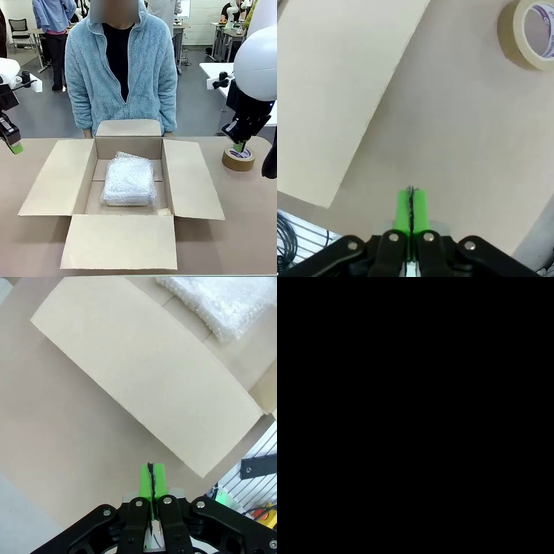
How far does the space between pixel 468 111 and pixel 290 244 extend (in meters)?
0.494

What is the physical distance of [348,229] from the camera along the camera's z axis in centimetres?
40.1

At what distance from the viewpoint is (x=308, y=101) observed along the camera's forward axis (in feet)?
0.807

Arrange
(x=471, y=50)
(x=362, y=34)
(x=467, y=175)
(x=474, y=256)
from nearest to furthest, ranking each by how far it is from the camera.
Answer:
(x=474, y=256), (x=362, y=34), (x=471, y=50), (x=467, y=175)

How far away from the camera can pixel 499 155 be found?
40.1cm

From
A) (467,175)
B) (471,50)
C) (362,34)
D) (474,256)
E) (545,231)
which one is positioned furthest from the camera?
(545,231)

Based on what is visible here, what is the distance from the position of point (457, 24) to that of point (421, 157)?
195 mm

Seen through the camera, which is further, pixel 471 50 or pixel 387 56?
pixel 471 50

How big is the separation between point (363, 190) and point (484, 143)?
193mm

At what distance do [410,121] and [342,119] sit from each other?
12.7 cm

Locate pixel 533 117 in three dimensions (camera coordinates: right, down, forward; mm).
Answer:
(186, -32, 393)

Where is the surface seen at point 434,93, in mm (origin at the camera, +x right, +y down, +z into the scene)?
(26, -61, 363)

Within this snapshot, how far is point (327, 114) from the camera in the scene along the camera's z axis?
0.254 meters

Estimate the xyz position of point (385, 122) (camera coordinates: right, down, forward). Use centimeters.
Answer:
(-4.1, -2.1, 36.3)

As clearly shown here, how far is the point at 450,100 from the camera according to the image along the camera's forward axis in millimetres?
369

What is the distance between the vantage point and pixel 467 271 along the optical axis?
0.095 meters

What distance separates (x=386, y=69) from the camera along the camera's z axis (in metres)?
0.254

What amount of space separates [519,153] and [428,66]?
199 mm

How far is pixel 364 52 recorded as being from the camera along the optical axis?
243 millimetres

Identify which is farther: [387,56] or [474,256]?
[387,56]

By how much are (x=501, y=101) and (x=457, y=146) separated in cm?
9.4

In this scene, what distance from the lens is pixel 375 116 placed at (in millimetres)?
359

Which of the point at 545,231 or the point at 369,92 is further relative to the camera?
the point at 545,231
